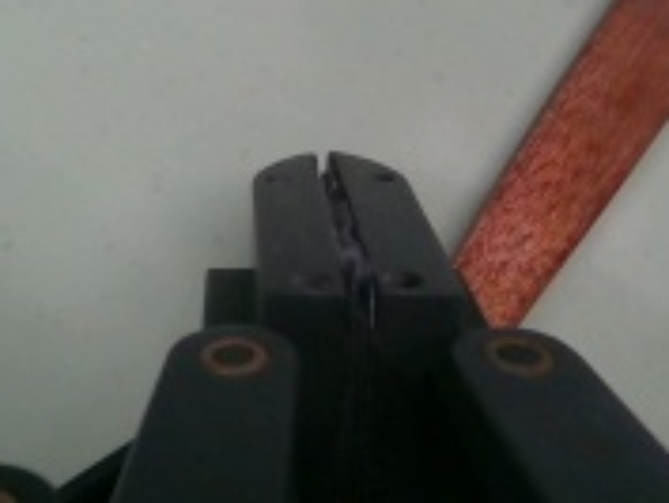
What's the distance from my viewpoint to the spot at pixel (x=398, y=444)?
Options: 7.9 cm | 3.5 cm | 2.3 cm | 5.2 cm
7.9 cm
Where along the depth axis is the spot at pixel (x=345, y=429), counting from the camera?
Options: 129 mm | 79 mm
79 mm
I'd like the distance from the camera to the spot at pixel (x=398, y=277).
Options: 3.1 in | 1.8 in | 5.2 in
3.1 in
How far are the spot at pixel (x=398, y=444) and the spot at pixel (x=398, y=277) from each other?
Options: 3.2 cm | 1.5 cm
1.5 cm
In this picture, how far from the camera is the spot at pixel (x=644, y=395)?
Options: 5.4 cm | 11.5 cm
11.5 cm
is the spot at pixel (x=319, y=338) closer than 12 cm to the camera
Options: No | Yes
Yes
